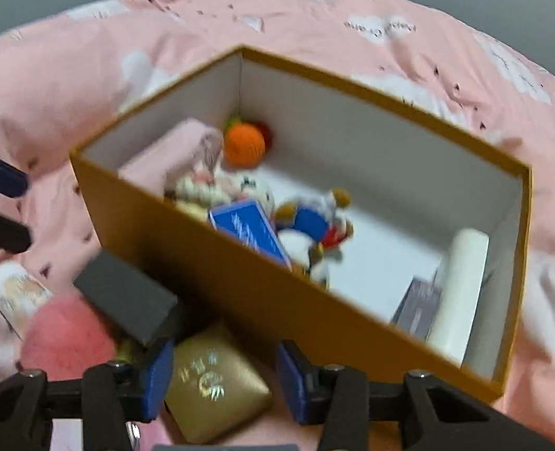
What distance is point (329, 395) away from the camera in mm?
95

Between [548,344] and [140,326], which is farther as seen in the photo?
[548,344]

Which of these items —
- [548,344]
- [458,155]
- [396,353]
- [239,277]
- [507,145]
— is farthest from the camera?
[507,145]

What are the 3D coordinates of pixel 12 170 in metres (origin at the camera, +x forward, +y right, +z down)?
(0.188, -0.152, -0.035)

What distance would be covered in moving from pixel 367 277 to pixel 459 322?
0.099 meters

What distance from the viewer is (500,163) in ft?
0.975

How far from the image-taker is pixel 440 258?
343mm

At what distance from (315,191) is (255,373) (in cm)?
21.4

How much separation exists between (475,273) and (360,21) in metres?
0.724

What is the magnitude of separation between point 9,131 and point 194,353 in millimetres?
263

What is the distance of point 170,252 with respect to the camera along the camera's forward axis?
23.8 cm

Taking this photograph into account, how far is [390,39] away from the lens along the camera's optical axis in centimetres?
73.9

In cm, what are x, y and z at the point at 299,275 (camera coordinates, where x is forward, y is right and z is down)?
(18.3, 1.0, 2.3)

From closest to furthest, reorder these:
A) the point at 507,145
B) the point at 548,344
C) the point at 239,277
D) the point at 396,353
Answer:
1. the point at 396,353
2. the point at 239,277
3. the point at 548,344
4. the point at 507,145

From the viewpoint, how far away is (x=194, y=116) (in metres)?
0.350

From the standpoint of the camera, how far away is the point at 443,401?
0.262 feet

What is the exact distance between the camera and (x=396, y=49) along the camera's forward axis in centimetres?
71.0

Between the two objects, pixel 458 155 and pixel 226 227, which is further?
pixel 458 155

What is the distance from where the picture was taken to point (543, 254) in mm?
312

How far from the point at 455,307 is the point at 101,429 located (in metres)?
0.251

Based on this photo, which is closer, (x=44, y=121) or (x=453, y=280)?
(x=453, y=280)

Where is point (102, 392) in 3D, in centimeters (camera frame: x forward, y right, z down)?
(7.6, -3.9, 3.7)

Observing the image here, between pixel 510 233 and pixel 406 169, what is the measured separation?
120mm
